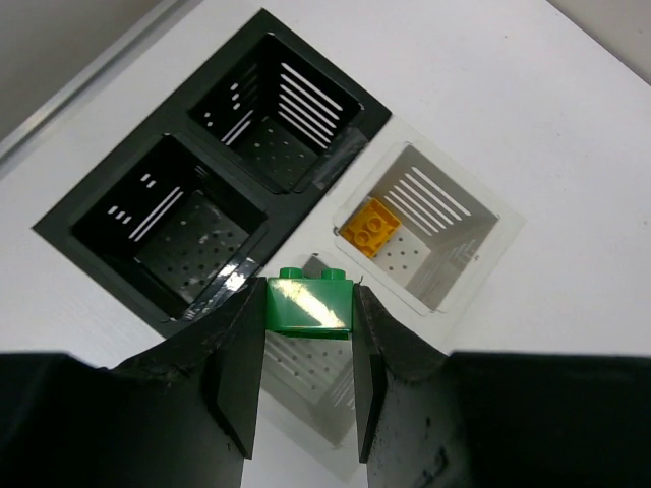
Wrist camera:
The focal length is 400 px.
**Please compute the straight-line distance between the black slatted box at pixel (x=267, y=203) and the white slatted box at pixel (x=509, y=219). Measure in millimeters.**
My estimate is 149 millimeters.

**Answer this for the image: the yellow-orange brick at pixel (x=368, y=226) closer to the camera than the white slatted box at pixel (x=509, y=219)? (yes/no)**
no

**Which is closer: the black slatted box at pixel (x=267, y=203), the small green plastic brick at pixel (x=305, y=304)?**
The small green plastic brick, by the look of it.

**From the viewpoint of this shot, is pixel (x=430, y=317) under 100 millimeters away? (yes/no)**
no

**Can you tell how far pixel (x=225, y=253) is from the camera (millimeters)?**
Roughly 324 millimeters.

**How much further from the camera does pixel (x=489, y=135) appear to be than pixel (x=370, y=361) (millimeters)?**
By about 324 millimeters.

